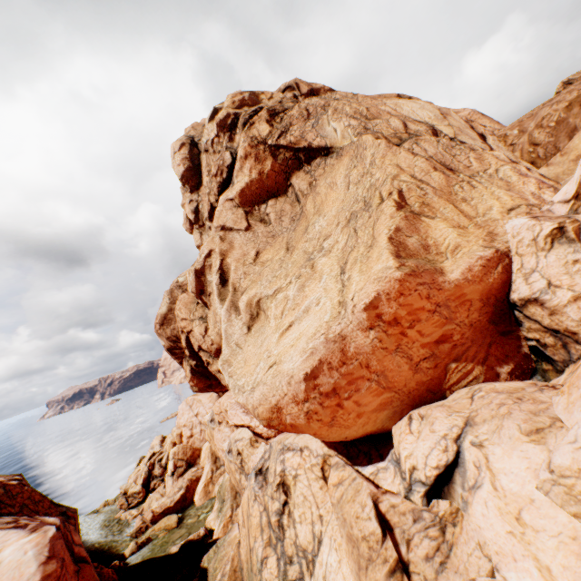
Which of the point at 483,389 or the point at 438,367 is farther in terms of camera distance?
the point at 438,367

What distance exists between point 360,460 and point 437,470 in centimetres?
347

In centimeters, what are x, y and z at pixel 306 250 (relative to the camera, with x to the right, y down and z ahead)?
(75, -191, 1374)

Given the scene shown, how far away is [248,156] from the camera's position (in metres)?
17.2

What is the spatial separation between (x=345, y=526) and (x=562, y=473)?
21.1ft

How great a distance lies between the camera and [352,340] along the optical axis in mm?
9969

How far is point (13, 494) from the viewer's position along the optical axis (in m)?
17.2

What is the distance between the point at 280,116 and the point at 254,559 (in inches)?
921

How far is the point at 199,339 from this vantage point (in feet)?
57.7

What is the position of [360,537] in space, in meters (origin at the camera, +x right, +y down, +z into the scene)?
(2.03, 7.15, 8.40)

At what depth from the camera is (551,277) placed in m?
9.26

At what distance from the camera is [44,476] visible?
7000cm

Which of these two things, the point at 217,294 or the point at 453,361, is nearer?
the point at 453,361

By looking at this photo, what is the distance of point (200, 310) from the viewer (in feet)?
63.7

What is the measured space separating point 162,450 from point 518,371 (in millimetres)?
49068

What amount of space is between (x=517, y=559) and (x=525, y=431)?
2.54m

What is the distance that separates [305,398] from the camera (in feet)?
31.4

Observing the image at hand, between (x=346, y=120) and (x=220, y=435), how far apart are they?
99.5 ft

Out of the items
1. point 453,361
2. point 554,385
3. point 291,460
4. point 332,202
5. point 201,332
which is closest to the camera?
point 554,385

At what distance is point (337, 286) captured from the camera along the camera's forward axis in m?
11.1

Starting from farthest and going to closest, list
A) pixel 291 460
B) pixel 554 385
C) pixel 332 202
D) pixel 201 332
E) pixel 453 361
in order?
pixel 201 332, pixel 332 202, pixel 291 460, pixel 453 361, pixel 554 385

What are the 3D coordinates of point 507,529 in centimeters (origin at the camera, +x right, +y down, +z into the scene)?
(479, 527, 640)

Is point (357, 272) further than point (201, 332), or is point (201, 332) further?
point (201, 332)
